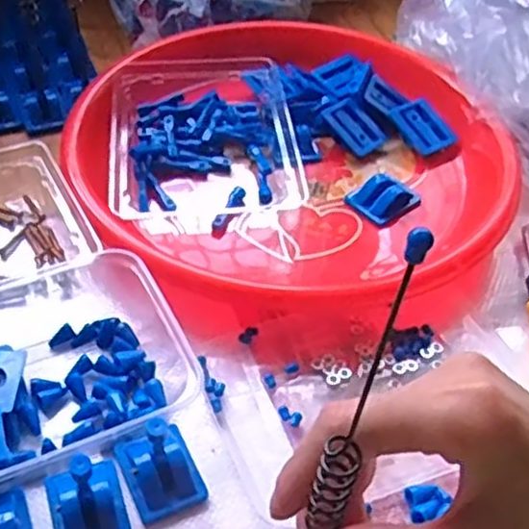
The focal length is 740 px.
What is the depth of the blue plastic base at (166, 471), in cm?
35.6
